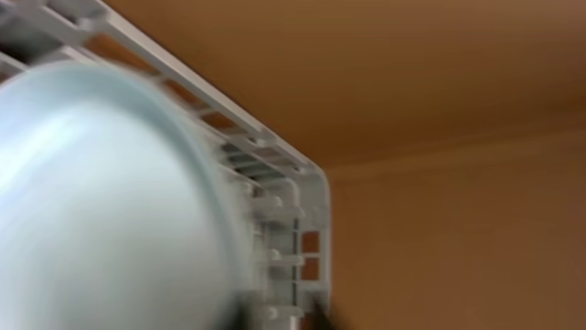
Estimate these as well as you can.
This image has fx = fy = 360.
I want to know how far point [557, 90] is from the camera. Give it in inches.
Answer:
18.0 in
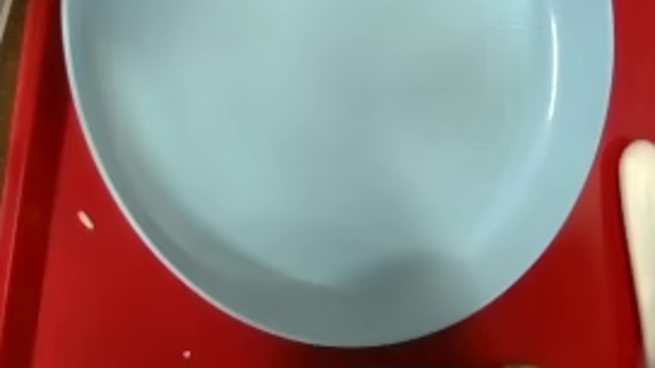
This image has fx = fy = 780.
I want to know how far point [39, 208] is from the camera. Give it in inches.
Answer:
8.3 in
